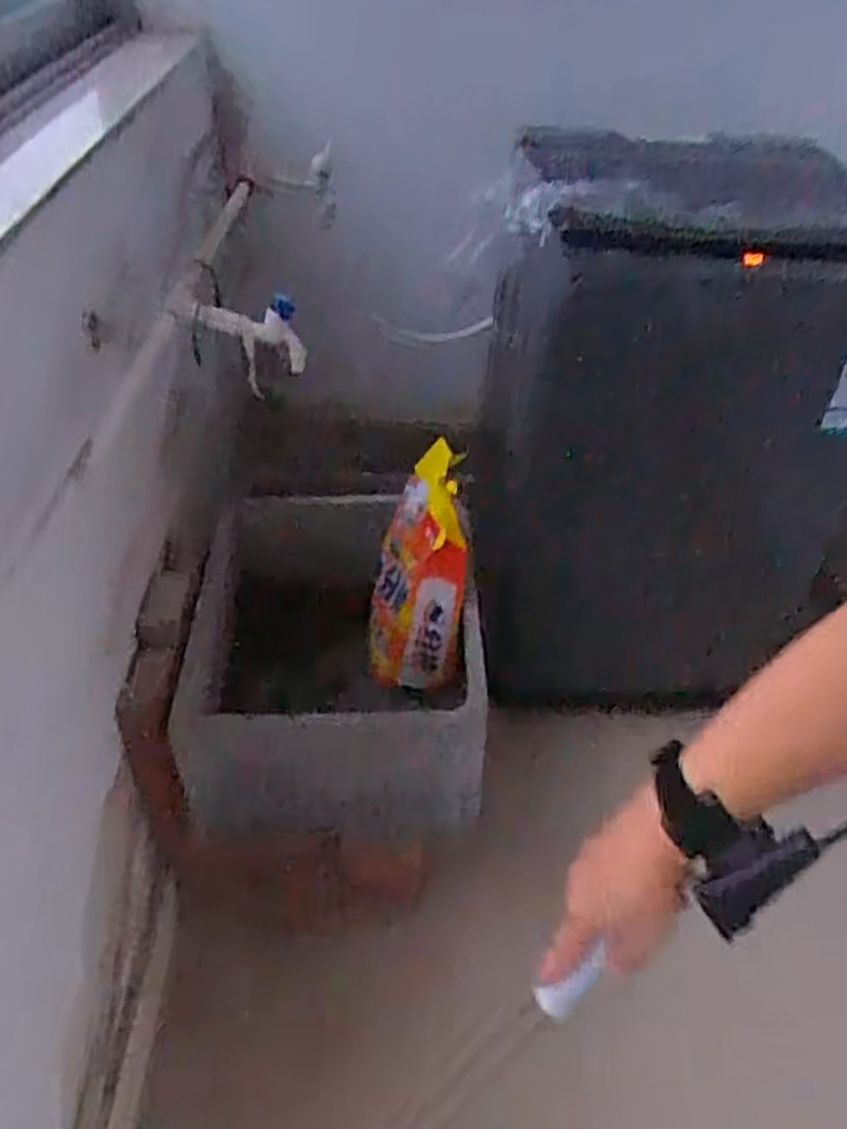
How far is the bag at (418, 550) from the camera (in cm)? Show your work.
Edge pixels: (439, 438), (409, 690)
True span ≈ 38.3 cm
Apparent span = sqrt((439 - 409)^2 + (690 - 438)^2) = 254 px
Focal length ≈ 880 px
Depth = focal length * true span / apparent span = 880 * 38.3 / 254 = 132.7 cm
